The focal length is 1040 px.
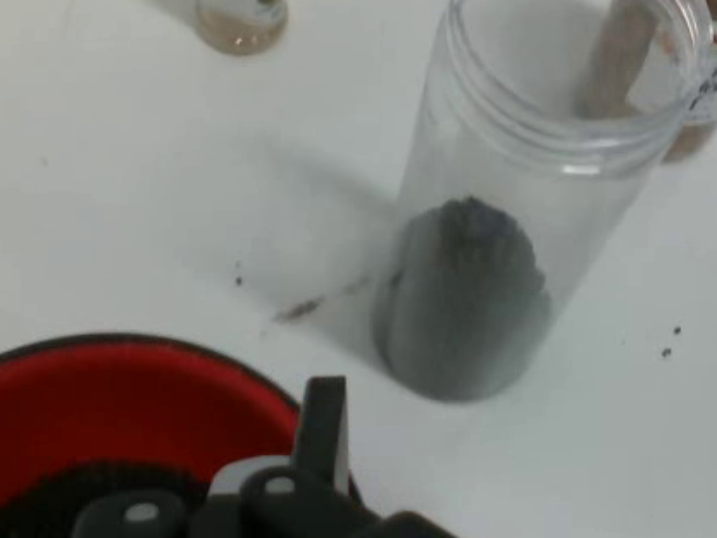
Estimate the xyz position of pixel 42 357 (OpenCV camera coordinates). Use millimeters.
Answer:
(-92, 26, 311)

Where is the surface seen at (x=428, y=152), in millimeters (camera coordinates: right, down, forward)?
(18, -31, 273)

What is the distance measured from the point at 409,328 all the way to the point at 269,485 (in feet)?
0.69

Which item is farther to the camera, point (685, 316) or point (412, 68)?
point (412, 68)

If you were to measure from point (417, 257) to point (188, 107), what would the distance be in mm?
159

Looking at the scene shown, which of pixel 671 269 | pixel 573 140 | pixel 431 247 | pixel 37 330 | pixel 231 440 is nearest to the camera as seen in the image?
pixel 573 140

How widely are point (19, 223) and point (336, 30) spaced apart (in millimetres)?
155

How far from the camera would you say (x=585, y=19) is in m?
0.24

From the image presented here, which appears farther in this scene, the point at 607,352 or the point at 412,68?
the point at 412,68

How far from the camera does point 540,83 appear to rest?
233 mm

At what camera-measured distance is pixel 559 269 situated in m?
0.29

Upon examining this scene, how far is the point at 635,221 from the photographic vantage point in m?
0.42

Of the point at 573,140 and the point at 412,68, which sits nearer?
the point at 573,140

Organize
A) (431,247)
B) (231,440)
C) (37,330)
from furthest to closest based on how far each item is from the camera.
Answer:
(37,330), (231,440), (431,247)

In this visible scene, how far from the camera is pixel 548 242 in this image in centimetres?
27.4

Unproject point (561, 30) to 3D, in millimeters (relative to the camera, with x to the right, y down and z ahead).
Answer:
(46, -55, 239)

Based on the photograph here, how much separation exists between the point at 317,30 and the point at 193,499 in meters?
0.21

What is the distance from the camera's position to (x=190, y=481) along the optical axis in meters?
0.34

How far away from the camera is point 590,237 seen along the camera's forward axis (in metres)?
0.28

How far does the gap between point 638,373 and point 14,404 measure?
0.732 ft

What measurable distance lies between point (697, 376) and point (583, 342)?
45mm

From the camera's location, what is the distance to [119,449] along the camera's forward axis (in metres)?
0.34

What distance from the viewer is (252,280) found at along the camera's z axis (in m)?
0.40
